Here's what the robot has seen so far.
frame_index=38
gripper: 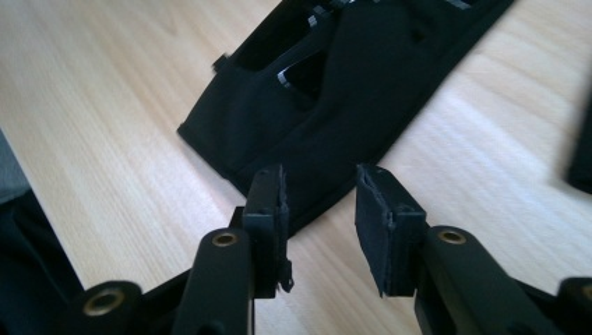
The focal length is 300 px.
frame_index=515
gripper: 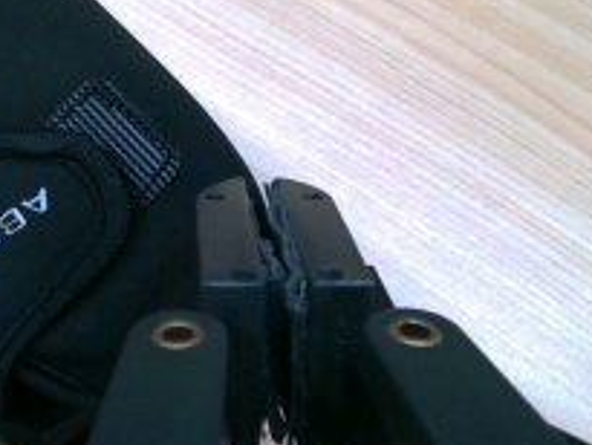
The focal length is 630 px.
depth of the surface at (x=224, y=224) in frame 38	0.153 meters
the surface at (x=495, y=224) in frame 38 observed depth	0.132 meters
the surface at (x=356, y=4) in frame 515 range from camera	0.228 meters
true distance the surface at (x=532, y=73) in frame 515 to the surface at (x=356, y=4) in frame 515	0.065 meters
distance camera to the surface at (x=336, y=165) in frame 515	0.202 meters
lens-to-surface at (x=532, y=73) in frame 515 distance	0.227 meters
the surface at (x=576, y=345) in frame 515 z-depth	0.193 meters
